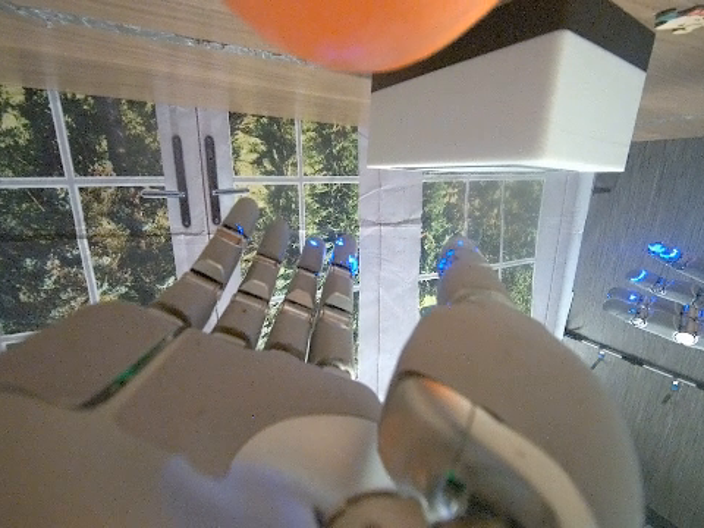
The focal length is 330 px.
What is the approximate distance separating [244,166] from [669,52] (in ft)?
1.59

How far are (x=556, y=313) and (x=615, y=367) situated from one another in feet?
3.79

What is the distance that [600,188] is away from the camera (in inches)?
68.27

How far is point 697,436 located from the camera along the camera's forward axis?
1482 mm

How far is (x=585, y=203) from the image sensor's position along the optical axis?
854mm

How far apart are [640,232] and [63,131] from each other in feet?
6.82

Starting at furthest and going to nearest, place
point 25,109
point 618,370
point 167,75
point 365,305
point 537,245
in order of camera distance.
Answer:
point 618,370 → point 537,245 → point 365,305 → point 25,109 → point 167,75

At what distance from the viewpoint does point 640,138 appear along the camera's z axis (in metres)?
0.65

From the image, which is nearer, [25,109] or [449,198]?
[25,109]

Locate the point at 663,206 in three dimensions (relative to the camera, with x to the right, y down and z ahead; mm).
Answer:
(1350, -229, 1531)

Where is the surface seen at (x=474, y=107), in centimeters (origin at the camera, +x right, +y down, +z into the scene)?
(7.5, -8.9, 21.2)

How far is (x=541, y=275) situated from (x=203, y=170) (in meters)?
0.86

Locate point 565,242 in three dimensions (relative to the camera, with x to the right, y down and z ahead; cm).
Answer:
(54.6, -4.9, 88.6)

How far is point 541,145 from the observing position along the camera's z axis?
18.5 cm

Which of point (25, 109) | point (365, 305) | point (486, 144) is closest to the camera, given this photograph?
point (486, 144)

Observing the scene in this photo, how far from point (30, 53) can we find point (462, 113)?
36.5cm

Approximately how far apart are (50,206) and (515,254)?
934 mm

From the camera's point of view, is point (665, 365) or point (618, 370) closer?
point (665, 365)

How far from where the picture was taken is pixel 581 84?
0.624 ft

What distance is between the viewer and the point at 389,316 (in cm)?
71.0

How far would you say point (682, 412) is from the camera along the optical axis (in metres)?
1.51

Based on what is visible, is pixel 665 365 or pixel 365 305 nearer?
pixel 365 305

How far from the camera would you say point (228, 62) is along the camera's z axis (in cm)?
28.6
